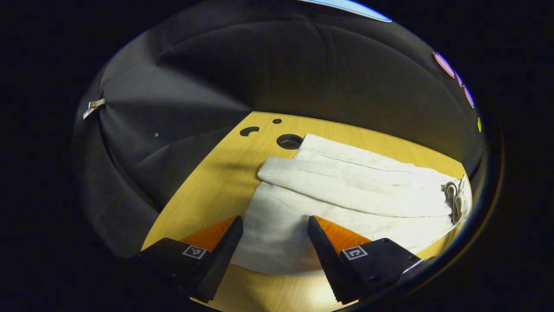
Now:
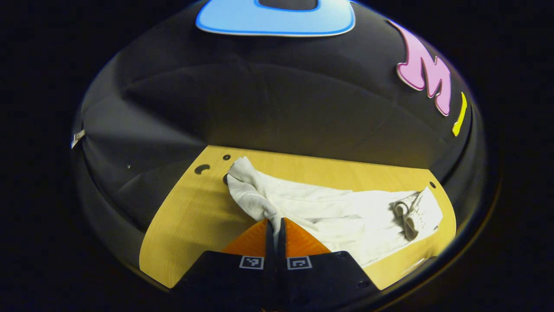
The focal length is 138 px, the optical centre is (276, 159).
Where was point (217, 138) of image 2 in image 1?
[265, 104]
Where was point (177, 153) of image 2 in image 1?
[217, 119]
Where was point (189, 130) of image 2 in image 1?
[235, 92]
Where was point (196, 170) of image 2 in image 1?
[242, 133]
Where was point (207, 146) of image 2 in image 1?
[252, 112]
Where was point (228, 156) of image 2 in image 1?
[279, 120]
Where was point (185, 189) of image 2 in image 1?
[226, 154]
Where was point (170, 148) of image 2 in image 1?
[209, 113]
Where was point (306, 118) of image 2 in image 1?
[370, 83]
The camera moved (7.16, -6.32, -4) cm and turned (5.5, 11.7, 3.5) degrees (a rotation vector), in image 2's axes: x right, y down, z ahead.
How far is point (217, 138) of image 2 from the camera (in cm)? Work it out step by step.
In image 1: (265, 104)
Lens distortion: too large to triangulate
Estimated depth ≈ 36.8 cm
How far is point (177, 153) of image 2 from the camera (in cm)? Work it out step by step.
In image 1: (217, 119)
Lens distortion: too large to triangulate
Estimated depth ≈ 37.5 cm
